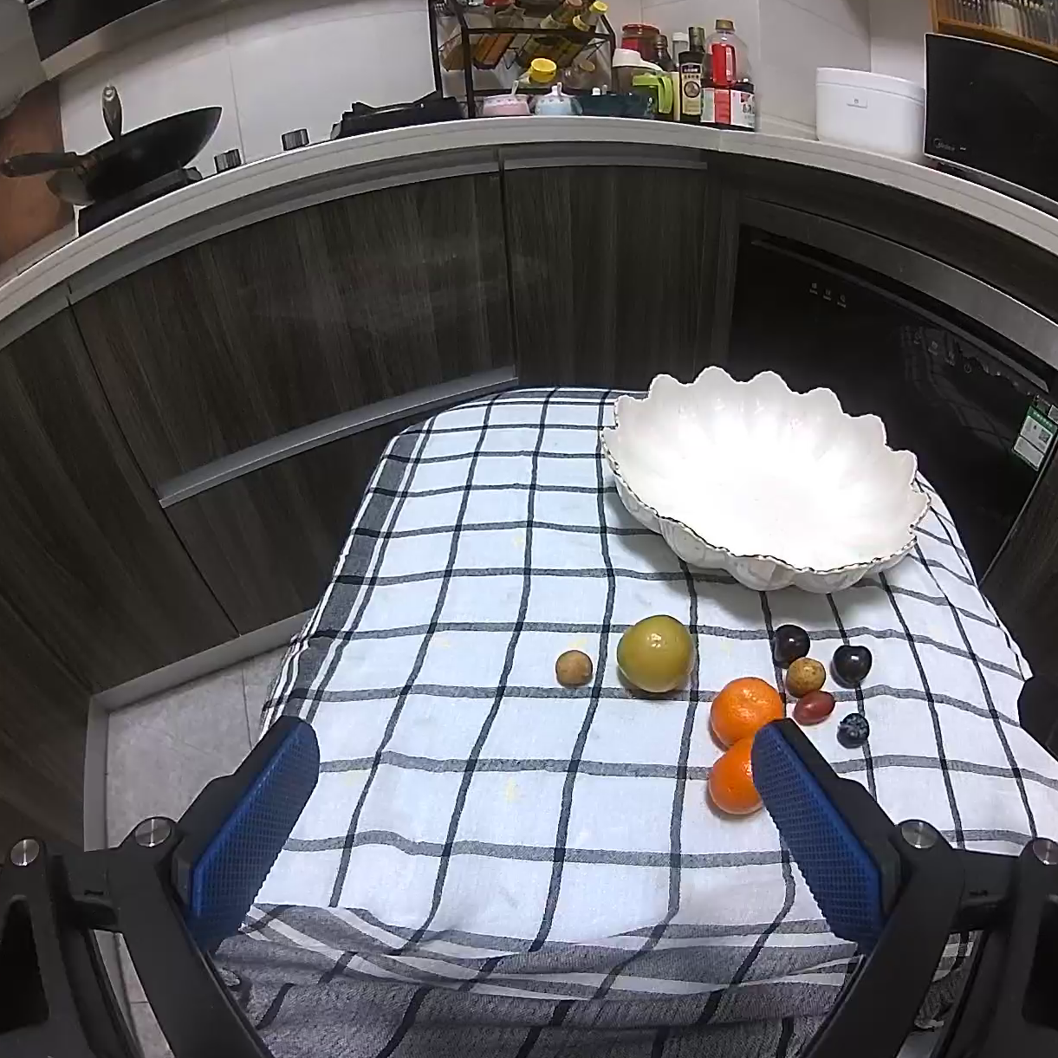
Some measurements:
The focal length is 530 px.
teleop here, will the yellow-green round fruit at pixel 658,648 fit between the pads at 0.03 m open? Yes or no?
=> no
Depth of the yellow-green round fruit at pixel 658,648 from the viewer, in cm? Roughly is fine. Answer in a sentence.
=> Measured from the camera, the yellow-green round fruit at pixel 658,648 is 31 cm away.
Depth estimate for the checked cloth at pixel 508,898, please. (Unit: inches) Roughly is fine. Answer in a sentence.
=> The depth of the checked cloth at pixel 508,898 is 9 in.
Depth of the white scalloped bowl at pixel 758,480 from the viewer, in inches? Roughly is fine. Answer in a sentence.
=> The range from the camera to the white scalloped bowl at pixel 758,480 is 19 in.
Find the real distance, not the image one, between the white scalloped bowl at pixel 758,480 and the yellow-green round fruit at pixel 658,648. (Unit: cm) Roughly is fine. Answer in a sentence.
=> Taking depth into account, the white scalloped bowl at pixel 758,480 and the yellow-green round fruit at pixel 658,648 are 25 cm apart.
